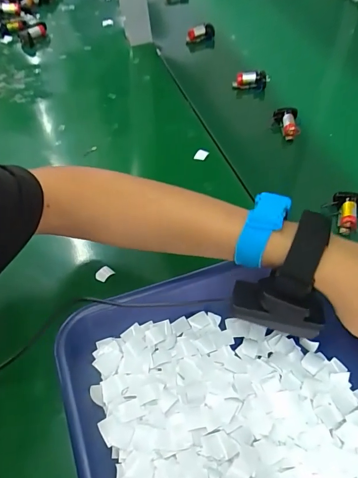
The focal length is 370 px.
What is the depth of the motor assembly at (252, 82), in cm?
57.6
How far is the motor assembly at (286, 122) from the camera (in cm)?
51.7
